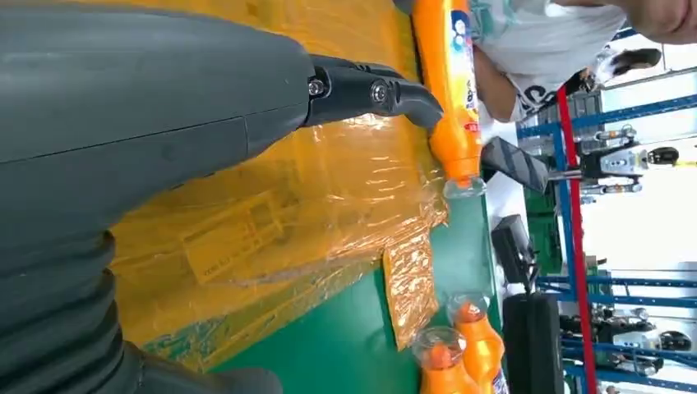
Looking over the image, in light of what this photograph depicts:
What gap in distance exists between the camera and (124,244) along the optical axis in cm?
17.6

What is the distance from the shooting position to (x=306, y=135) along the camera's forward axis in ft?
0.948

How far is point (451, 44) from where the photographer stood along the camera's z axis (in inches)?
17.67

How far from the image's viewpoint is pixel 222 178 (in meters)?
0.223
